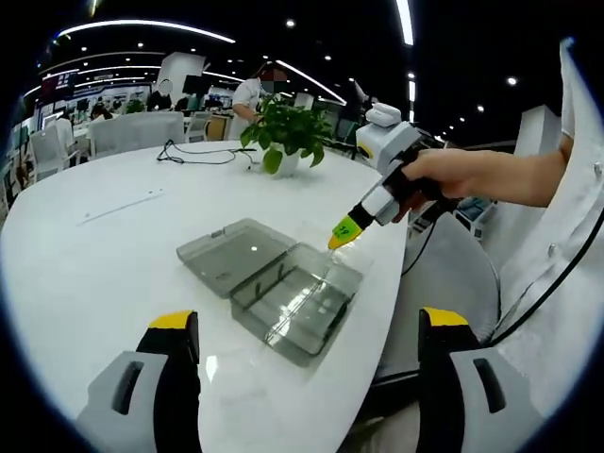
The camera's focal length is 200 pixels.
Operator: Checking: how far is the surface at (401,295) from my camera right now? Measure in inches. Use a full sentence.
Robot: The surface at (401,295) lies at roughly 13.5 in from the camera.
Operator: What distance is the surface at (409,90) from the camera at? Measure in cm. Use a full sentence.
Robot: The surface at (409,90) is at a depth of 341.5 cm.
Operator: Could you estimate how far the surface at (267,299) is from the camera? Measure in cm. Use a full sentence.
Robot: The surface at (267,299) has a depth from the camera of 26.0 cm.
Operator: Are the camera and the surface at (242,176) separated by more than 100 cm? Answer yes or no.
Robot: No
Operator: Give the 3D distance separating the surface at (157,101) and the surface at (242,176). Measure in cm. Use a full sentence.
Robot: The distance of the surface at (157,101) from the surface at (242,176) is about 369.8 cm.
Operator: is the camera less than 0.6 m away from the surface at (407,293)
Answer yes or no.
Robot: Yes
